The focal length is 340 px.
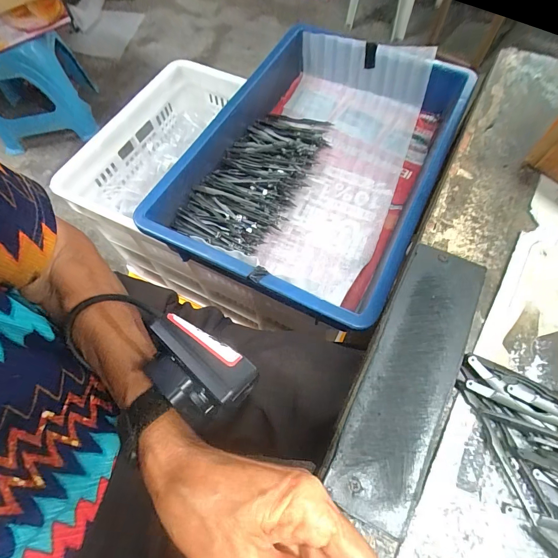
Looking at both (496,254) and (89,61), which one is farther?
(89,61)

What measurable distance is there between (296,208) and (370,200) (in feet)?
0.34

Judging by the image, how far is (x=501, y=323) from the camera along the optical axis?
274mm

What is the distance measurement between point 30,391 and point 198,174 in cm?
30.7

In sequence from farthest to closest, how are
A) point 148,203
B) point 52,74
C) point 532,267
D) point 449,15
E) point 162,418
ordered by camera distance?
point 449,15
point 52,74
point 148,203
point 532,267
point 162,418

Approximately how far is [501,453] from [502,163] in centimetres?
27.6

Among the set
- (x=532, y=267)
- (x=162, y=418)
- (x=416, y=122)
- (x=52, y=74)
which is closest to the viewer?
(x=162, y=418)

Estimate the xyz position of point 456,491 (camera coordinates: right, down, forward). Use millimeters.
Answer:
(120, 143, 227)

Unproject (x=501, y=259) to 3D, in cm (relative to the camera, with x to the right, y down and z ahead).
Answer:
(19.8, -1.7, 30.0)

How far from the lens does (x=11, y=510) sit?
196mm

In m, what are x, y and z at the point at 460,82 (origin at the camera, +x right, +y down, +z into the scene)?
(0.247, -0.267, 0.457)

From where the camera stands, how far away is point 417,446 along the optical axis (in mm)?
228

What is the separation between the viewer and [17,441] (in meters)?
0.21

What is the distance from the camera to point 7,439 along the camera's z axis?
205 millimetres

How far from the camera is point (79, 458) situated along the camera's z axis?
0.24 meters

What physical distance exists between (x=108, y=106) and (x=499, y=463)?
5.134 ft

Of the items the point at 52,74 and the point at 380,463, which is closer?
the point at 380,463

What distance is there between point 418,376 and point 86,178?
566 mm

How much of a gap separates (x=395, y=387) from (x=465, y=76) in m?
0.44

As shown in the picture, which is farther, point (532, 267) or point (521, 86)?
point (521, 86)

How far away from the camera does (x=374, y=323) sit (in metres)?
0.31

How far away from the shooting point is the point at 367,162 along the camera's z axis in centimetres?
48.8

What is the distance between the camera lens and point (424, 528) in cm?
21.8
